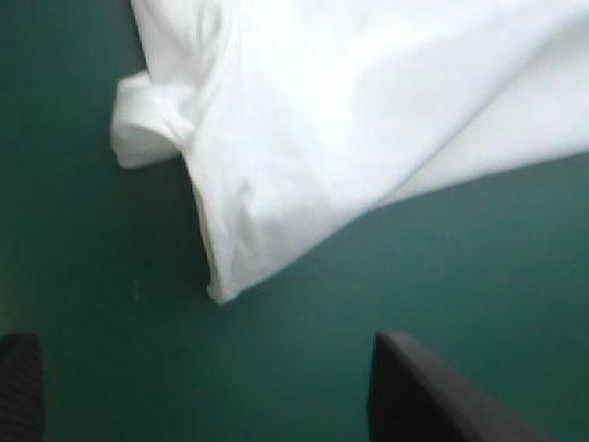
Is the white cloth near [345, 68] on the left or right of the gripper as seen in the photo?
right
Along the approach axis only, how far from the fingertips to the white cloth, in centimetres? Digits only.
14.1
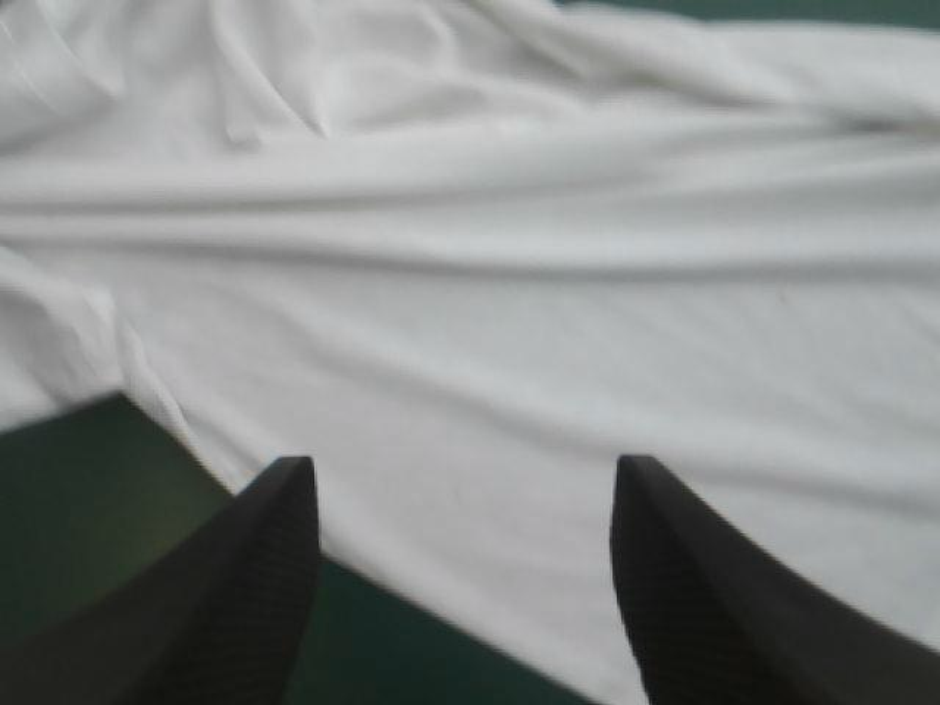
Along the approach axis only, how far from the fingertips to the white cloth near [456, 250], in centimetres? Digits only.
19.7
